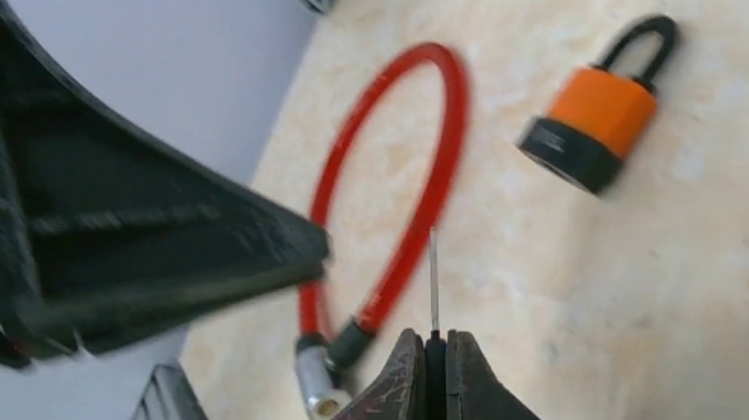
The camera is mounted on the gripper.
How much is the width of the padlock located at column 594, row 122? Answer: 3.4 centimetres
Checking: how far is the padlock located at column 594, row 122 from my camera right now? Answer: 21.9 centimetres
